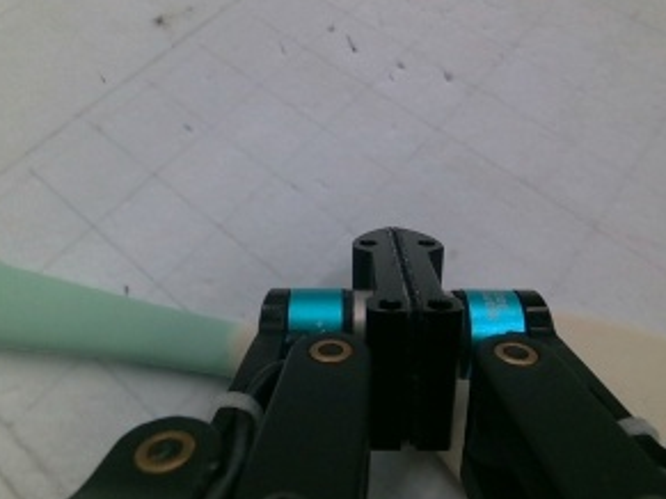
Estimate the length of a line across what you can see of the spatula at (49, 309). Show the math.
Actual span ≈ 1.4 cm
Edges: (43, 351), (54, 281)
Span in the image = √((54 - 43)² + (351 - 281)²) = 71 px
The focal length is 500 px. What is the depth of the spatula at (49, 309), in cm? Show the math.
Depth = focal length × actual span / span in the image = 500 × 1.4 / 71 = 9.9 cm
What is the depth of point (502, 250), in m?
0.12
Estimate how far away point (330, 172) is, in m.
0.13
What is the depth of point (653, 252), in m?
0.12
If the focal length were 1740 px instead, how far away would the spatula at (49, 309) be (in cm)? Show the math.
Depth = focal length × actual span / span in the image = 1740 × 1.4 / 71 = 34.3 cm
